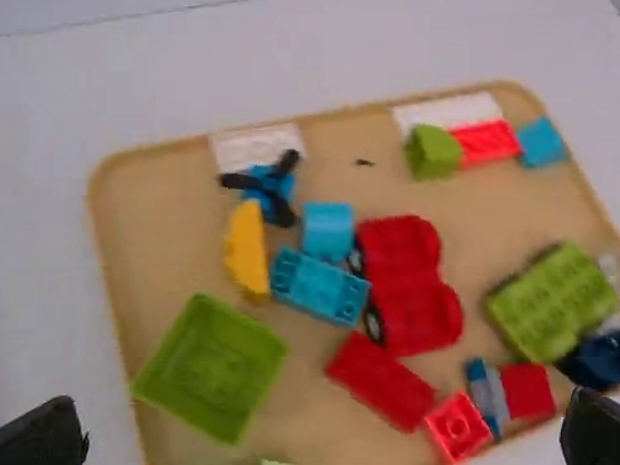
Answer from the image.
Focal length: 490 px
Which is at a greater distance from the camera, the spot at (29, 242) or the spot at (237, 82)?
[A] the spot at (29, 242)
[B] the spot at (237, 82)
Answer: B
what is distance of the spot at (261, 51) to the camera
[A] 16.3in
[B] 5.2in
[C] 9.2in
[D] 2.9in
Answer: A
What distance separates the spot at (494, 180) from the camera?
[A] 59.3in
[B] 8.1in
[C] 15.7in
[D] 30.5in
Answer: C
